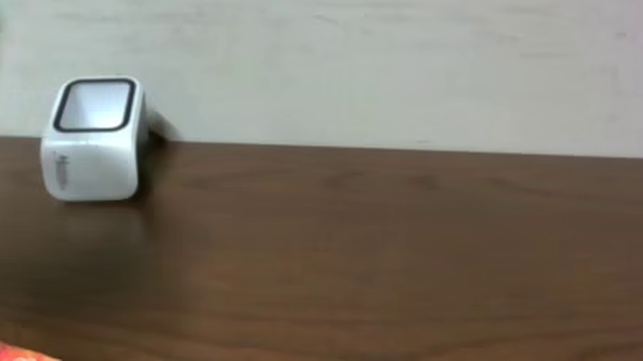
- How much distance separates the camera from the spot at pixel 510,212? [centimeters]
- That's 50.2 cm.
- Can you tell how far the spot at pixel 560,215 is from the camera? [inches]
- About 19.7 in.
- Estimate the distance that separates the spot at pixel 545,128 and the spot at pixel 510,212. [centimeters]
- Best guess: 14.8 cm.
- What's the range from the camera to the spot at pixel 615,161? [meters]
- Looks like 0.611 m.
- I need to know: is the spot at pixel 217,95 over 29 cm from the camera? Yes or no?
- yes
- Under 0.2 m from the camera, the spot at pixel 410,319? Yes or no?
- no
